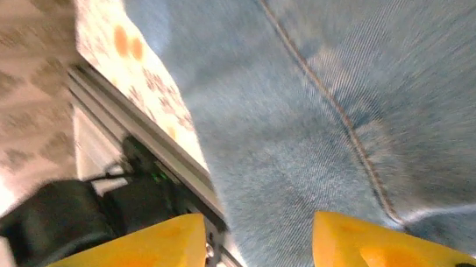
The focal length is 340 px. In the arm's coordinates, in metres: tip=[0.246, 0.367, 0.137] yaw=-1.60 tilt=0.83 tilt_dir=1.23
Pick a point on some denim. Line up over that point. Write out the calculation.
Denim: pixel (341, 33)
Where the gripper would land: (372, 163)
Offset right in the picture: about -0.025 m
Offset up in the picture: about 0.050 m
Picture right, in the arm's axes = (cos(yaw), sin(yaw)) = (cos(-1.60), sin(-1.60)) = (-0.029, -1.000)
Picture up, in the arm's axes = (-sin(yaw), cos(yaw)) = (1.000, -0.029)
Move = offset right * picture right + offset up * picture up = -0.025 * (-0.029, -1.000) + 0.050 * (1.000, -0.029) = (0.051, 0.024) m
Target = tip + move = (0.246, 0.367) + (0.051, 0.024) = (0.297, 0.391) m
Length of the move = sqrt(0.051^2 + 0.024^2) = 0.056 m
Lined up to begin with (within 0.02 m)? 0.056 >= 0.02, so no
